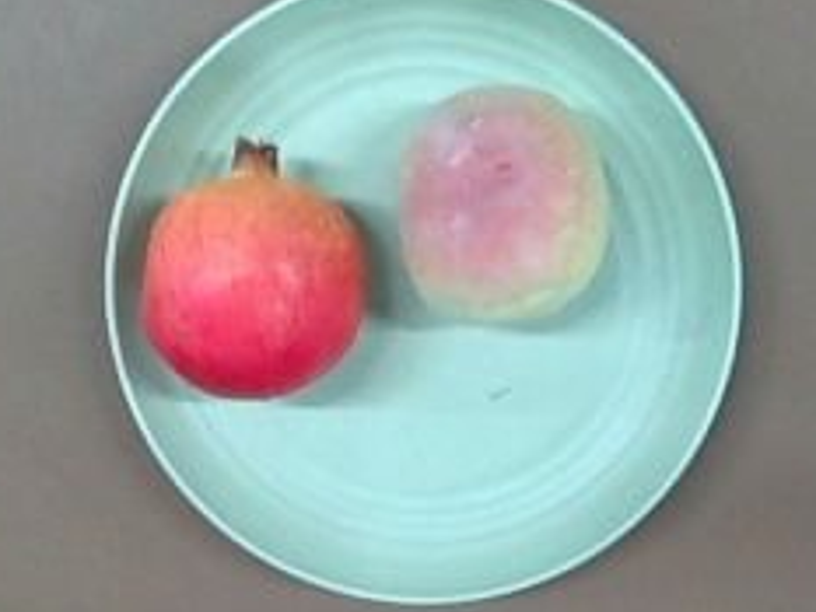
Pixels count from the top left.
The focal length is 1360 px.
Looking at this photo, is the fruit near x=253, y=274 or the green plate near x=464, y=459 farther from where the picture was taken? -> green plate
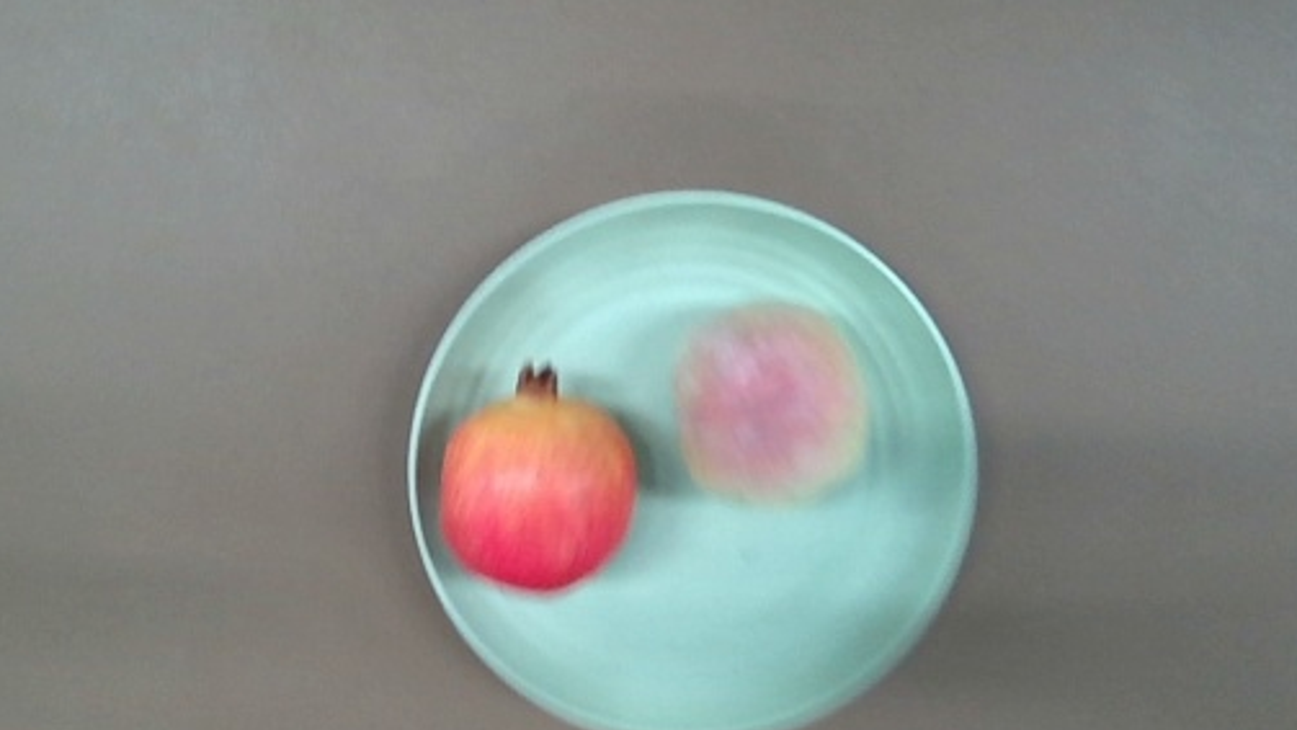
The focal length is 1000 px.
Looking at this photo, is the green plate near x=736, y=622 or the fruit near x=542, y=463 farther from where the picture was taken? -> green plate
